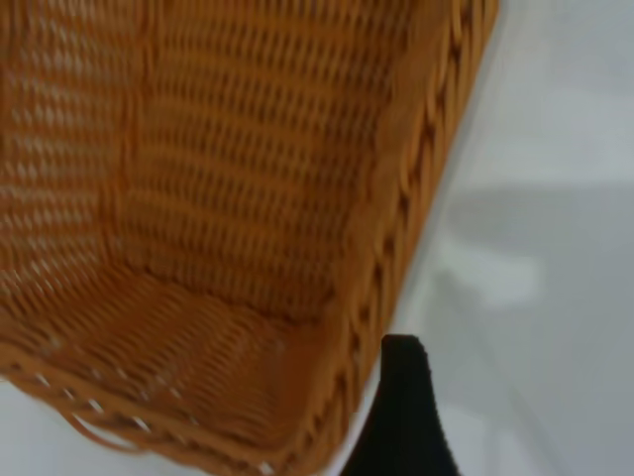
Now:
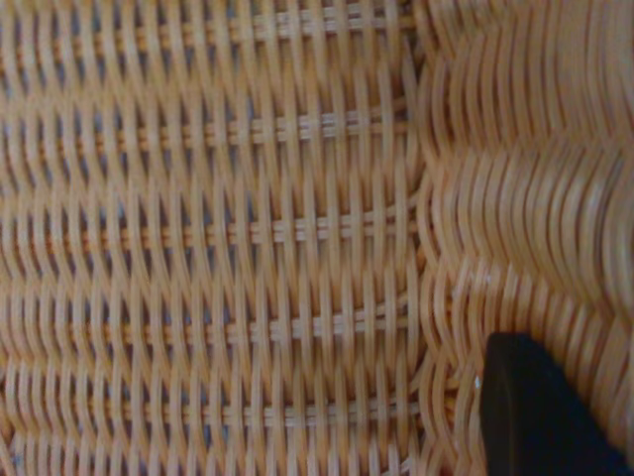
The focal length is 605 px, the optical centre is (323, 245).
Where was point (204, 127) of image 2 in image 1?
[348, 8]
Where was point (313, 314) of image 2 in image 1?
[374, 126]
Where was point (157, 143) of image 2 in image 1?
[320, 10]
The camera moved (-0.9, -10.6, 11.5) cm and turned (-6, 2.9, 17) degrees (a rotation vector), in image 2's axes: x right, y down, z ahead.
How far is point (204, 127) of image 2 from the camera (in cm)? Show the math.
Match in image 1: (348, 8)
Lens distortion: small
Corrected for the turn = (348, 8) rotated by (6, -2.9, -17) degrees = (235, -60)
Shift in y = -60 − 127 = -187 px
Pixels from centre = -60 − 245 = -305 px
Depth = (focal length × move down − pixels from centre × move ahead) / shift = (605 × (-10.6) − (-305) × 11.5) / (-187) = (-6413 − (-3507.5)) / (-187) = -2905.5 / (-187) = 15.5 cm
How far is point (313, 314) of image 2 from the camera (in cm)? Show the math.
Match in image 1: (374, 126)
Lens distortion: small
Corrected for the turn = (374, 126) rotated by (6, -2.9, -17) degrees = (297, 54)
Shift in y = 54 − 314 = -260 px
Pixels from centre = 54 − 245 = -191 px
Depth = (focal length × move down − pixels from centre × move ahead) / shift = (605 × (-10.6) − (-191) × 11.5) / (-260) = (-6413 − (-2196.5)) / (-260) = -4216.5 / (-260) = 16.2 cm
